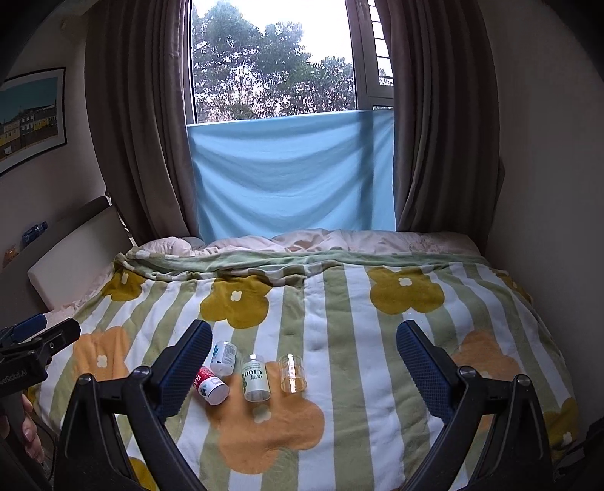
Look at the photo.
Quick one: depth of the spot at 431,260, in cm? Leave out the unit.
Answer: 79.3
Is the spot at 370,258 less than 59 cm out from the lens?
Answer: No.
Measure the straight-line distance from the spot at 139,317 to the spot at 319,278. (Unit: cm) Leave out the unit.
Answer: 64.2
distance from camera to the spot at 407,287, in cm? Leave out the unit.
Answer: 65.5
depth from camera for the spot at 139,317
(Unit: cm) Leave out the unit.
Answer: 62.3
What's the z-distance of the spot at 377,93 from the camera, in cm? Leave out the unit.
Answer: 82.8
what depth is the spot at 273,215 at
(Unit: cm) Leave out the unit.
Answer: 117.2
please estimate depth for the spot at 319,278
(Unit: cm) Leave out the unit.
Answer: 75.8
